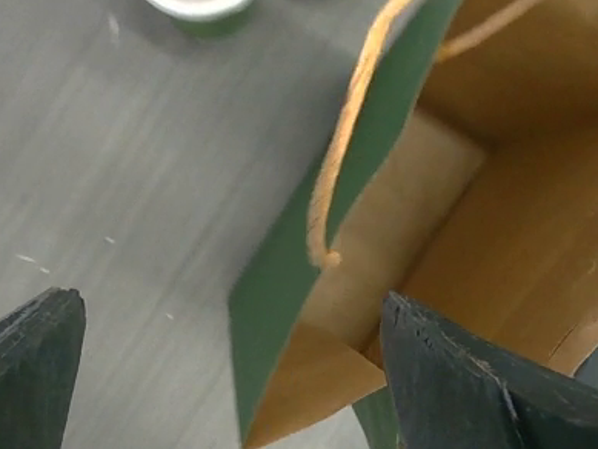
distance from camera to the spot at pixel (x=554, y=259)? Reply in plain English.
The range from the camera to the spot at pixel (x=554, y=259) is 253 mm.
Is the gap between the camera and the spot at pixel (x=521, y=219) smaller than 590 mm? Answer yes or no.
Yes
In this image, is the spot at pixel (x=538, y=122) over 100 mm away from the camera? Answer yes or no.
Yes
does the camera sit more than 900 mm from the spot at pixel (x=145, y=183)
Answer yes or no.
No
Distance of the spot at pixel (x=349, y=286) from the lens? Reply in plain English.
From where the picture was taken, the spot at pixel (x=349, y=286) is about 457 mm away.
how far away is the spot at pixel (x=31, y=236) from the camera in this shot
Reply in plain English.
The camera sees the spot at pixel (x=31, y=236) at a depth of 444 mm.
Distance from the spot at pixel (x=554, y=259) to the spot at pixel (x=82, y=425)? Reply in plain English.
The 3D distance between the spot at pixel (x=82, y=425) and the spot at pixel (x=554, y=259) comes to 360 mm.
